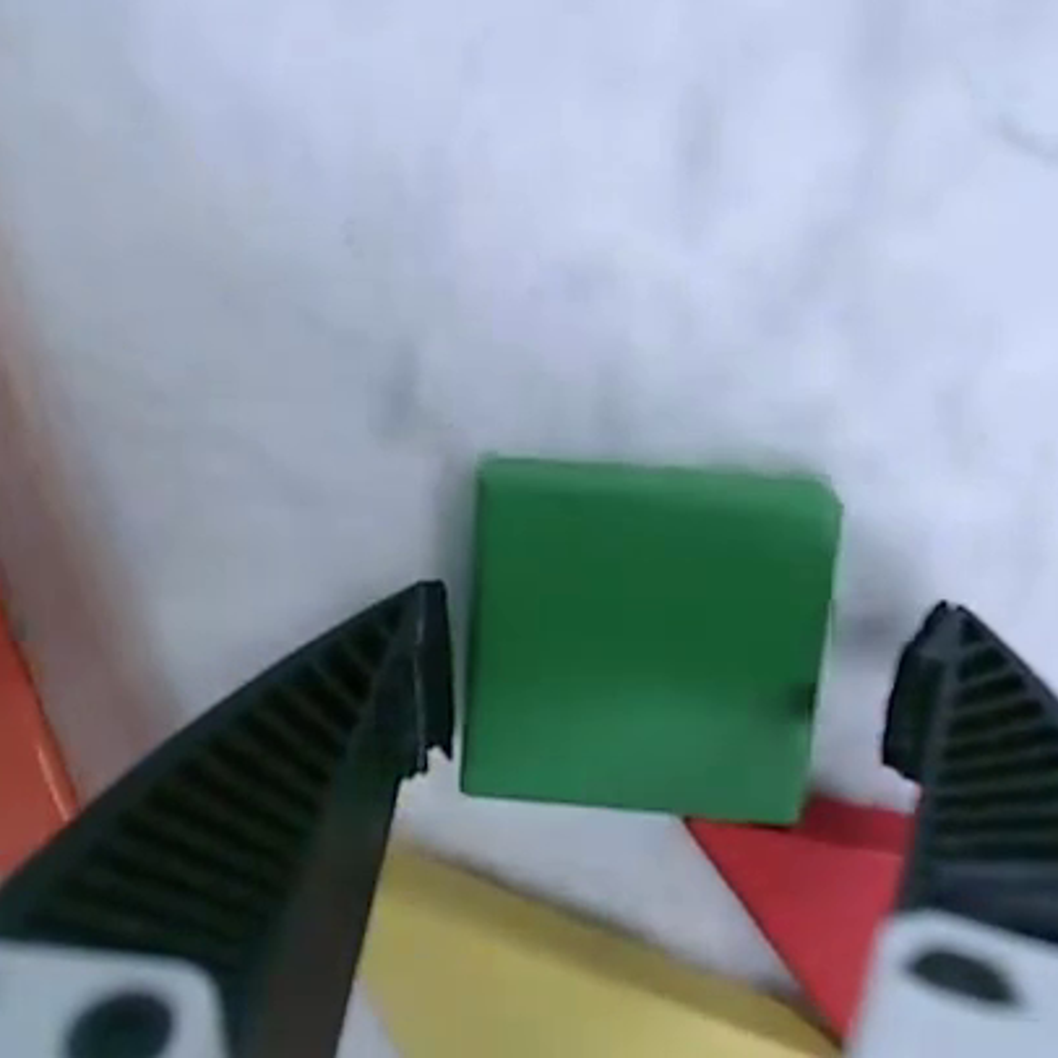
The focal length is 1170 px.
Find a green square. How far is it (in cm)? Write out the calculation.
Position in the image: (647, 629)
Endpoints: (466, 625), (825, 653)
Size in the image = sqrt((825 - 466)^2 + (653 - 625)^2) = 360 px
Actual size ≈ 3.6 cm
Depth = focal length * actual size / size in the image = 1170 * 3.6 / 360 = 11.7 cm
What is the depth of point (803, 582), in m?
0.115
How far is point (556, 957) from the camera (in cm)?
13.2
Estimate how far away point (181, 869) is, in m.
0.086
